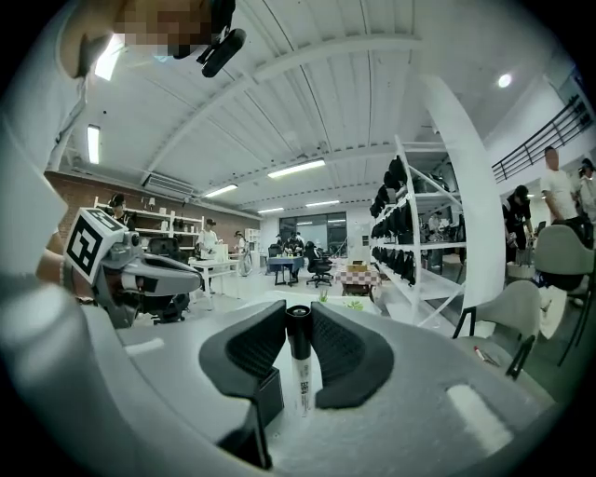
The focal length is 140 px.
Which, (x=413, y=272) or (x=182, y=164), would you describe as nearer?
(x=413, y=272)

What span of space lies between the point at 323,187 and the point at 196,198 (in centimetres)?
391.1

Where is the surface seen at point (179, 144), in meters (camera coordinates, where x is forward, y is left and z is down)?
(1.829, 2.147, -1.619)

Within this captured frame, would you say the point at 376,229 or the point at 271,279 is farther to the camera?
the point at 271,279

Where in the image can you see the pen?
(301, 365)

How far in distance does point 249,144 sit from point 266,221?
9.439ft

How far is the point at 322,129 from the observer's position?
6.284 feet

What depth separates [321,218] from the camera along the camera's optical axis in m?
4.652

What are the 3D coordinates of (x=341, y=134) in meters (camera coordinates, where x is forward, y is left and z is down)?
(2.010, -0.720, -1.667)

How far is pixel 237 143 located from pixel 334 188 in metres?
3.086

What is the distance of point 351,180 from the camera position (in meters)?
3.645

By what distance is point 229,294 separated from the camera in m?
2.672

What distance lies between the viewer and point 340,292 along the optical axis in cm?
286.2

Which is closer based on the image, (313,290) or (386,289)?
(386,289)

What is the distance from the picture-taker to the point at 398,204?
1.198 meters

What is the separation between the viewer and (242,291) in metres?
2.959

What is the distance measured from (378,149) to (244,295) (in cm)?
388.0

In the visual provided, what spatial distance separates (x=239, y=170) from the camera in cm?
303.6
